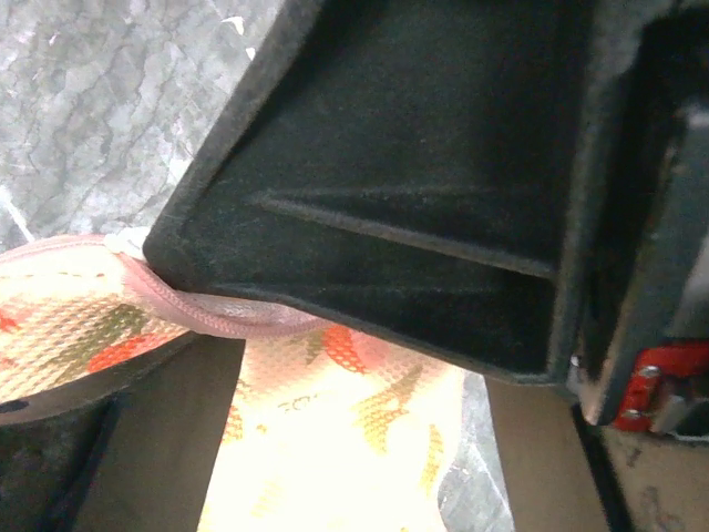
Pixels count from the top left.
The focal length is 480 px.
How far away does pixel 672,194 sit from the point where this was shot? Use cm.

Approximately 4 cm

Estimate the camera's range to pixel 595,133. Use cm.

Approximately 4 cm

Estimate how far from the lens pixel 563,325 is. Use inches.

Approximately 2 in

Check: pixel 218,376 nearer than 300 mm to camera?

Yes

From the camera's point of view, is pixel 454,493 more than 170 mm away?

Yes

